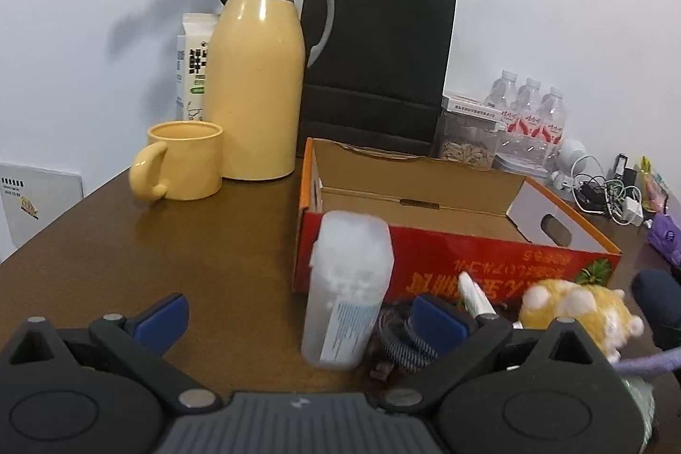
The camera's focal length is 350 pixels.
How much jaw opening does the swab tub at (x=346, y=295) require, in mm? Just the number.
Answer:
41
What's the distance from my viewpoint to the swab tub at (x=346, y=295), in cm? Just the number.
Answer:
17.6
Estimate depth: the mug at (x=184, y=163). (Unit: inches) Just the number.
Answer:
15.2
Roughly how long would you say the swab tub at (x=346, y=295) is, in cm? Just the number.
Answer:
10.1
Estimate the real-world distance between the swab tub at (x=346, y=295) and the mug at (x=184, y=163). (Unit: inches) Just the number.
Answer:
11.0
